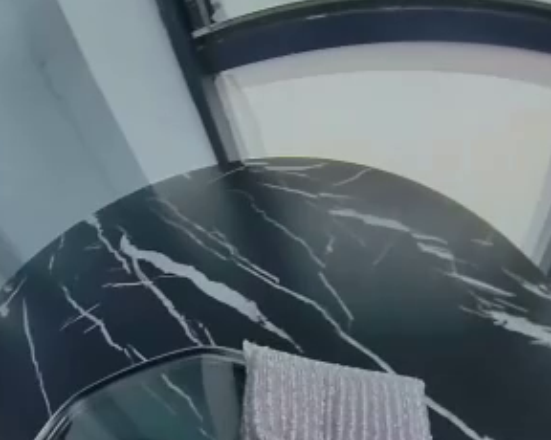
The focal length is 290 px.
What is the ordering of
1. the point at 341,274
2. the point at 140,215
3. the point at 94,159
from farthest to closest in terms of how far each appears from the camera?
the point at 94,159 > the point at 140,215 > the point at 341,274

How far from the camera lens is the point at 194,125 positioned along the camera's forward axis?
2.260 ft

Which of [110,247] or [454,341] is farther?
[110,247]

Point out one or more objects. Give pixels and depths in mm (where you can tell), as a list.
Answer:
- silvery mesh scrub cloth (335, 418)
- lid (117, 418): 152 mm

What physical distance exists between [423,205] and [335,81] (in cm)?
51.8

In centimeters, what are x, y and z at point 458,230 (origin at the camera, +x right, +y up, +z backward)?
(15.9, -0.1, -23.3)

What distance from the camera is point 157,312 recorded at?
0.232m

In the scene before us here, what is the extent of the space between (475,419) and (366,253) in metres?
0.149

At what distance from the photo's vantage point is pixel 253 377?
10.6 centimetres

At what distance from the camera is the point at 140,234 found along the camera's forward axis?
370mm

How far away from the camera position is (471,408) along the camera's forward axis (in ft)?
0.363

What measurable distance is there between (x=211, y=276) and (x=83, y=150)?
17.75 inches

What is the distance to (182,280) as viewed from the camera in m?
0.262

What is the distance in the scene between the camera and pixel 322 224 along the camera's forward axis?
28.1 cm

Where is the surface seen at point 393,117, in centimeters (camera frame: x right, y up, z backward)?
(27.7, 26.0, -70.0)

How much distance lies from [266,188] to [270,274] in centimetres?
16.3

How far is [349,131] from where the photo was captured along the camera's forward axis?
0.751 m

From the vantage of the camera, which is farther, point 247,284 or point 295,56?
point 295,56
